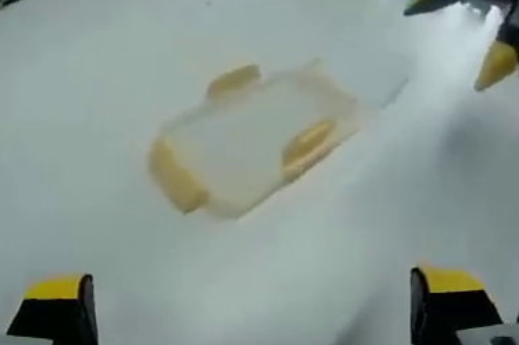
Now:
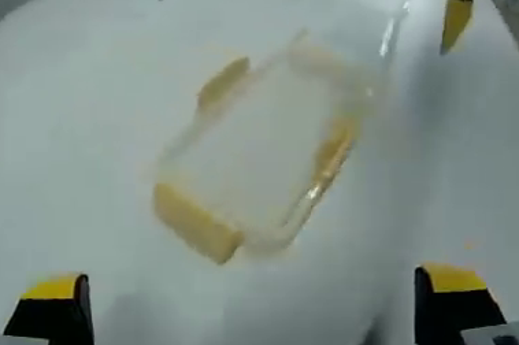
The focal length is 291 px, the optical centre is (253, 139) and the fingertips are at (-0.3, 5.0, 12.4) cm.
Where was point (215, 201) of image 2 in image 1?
[197, 167]
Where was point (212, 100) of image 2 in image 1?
[220, 94]
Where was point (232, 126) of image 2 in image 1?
[229, 117]
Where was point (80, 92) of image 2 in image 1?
[114, 62]
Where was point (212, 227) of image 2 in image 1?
[187, 184]
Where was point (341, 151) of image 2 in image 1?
[309, 155]
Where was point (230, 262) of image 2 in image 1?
[193, 213]
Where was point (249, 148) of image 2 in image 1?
[237, 136]
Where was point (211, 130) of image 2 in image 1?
[211, 117]
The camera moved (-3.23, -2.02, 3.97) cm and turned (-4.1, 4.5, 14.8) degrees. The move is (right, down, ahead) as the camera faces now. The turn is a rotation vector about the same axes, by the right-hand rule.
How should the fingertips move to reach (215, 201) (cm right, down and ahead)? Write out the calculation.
Same point in image 1: (197, 167)
Lens distortion: small
Without the rotation = (197, 167) rotated by (4.1, -4.5, -14.8) degrees = (180, 163)
Shift in y = 163 - 201 = -38 px
Pixels from centre = 163 - 139 = 24 px
Depth = (focal length * move down - pixels from centre * move ahead) / shift = (291 * (-2.02) - 24 * 3.97) / (-38) = (-587.82 - 95.28) / (-38) = -683.1 / (-38) = 18.0 cm
Right of the camera = (x - centre x) * depth / focal length = (215 - 253) * 18.0 / 291 = -2.4 cm
Down from the camera = (y - centre y) * depth / focal length = (201 - 139) * 18.0 / 291 = 3.8 cm
From the fingertips = (right, down, depth) - fingertips = (-2.4, 3.8, 18.0) - (-0.3, 5.0, 12.4) = (-2.1, -1.2, 5.6) cm
Between the fingers? no
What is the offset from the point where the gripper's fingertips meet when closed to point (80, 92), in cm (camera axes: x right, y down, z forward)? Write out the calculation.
Same point in image 1: (114, 62)
Lens distortion: too large to triangulate
Depth by eye ~ 26.8 cm
Right of the camera ~ -18.5 cm
Down from the camera ~ -5.1 cm
From the fingertips = (right, down, depth) - fingertips = (-18.5, -5.1, 26.8) - (-0.3, 5.0, 12.4) = (-18.2, -10.1, 14.4) cm
Between the fingers? no
